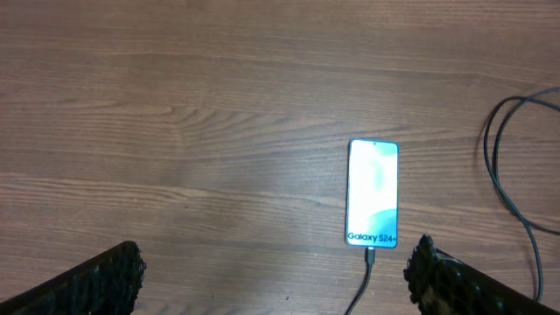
What is the lateral distance, with direction, from the gripper tips to the phone?
a: 13.5 cm left b: 13.5 cm right
Answer: b
Depth of the phone from the viewer?
a: 42.1 cm b: 70.9 cm
Answer: a
